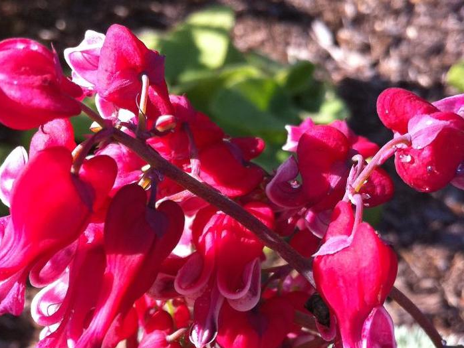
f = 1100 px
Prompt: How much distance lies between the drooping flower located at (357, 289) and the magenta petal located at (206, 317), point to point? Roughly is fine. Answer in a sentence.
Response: The real-world distance between the drooping flower located at (357, 289) and the magenta petal located at (206, 317) is approximately 2 centimeters.

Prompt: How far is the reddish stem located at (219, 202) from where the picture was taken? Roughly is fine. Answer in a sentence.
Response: The distance from the camera to the reddish stem located at (219, 202) is 14 centimeters.

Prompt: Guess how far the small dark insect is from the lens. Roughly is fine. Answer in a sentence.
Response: Along the camera's viewing axis, the small dark insect is 15 centimeters out.

